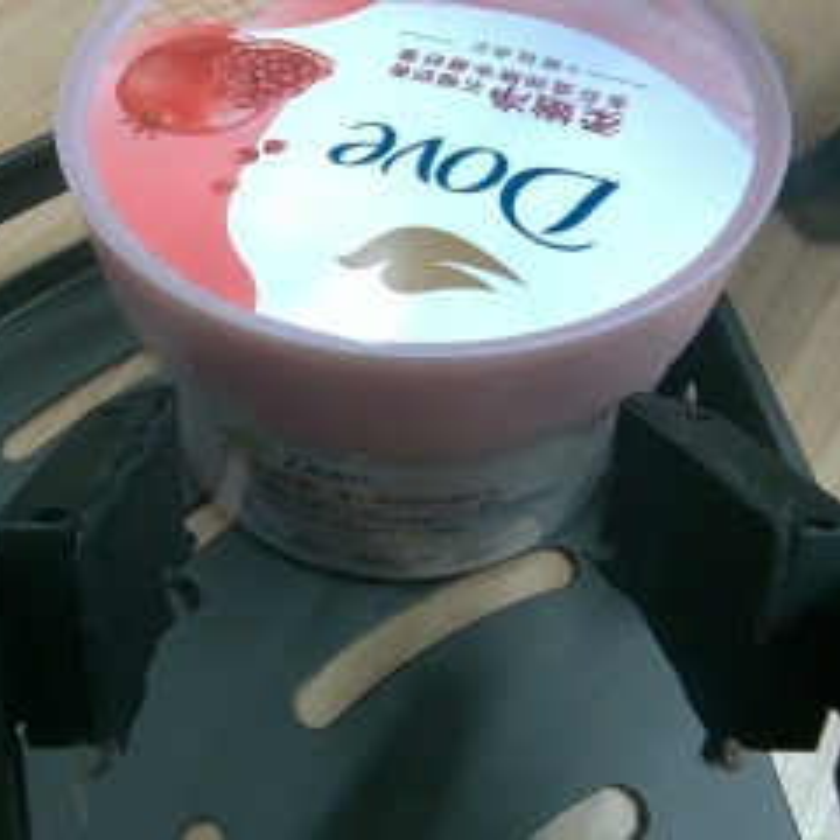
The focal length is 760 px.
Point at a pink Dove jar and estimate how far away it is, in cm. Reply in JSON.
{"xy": [425, 201], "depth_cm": 7.7}
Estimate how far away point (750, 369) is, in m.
0.11
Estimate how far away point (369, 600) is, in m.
0.14
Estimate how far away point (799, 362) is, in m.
0.17
